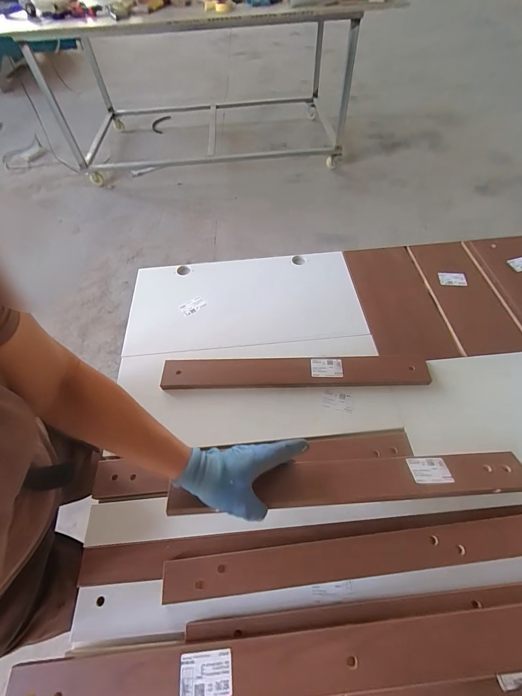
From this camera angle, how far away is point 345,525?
48.5cm

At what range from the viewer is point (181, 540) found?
477 millimetres

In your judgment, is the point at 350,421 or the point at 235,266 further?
the point at 235,266

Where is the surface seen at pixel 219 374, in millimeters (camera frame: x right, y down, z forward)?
(-83, 53, 628)

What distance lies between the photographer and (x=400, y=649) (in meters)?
0.38

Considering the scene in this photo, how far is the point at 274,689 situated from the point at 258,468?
24.3 cm

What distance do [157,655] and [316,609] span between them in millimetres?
208

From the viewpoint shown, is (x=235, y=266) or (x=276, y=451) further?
(x=235, y=266)

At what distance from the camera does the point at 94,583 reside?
0.45 meters

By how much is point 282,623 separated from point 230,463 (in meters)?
0.22

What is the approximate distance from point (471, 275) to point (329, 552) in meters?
0.70

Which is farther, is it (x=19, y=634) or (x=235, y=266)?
(x=235, y=266)

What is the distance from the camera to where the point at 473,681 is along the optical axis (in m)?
0.36

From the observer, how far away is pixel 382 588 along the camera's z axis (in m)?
0.43

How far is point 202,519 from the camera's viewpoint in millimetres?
491

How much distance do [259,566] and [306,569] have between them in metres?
0.07

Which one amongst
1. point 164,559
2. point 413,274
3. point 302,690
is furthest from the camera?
point 413,274

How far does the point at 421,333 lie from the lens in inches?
26.63

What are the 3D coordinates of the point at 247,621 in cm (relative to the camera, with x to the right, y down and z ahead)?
(-1.7, 36.0, 41.3)

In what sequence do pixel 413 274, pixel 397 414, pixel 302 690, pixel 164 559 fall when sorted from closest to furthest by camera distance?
pixel 302 690
pixel 164 559
pixel 397 414
pixel 413 274

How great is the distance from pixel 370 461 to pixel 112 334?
1583mm

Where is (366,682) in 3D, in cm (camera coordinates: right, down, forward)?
(12.2, 38.7, 36.3)

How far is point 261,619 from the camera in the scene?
1.356 feet
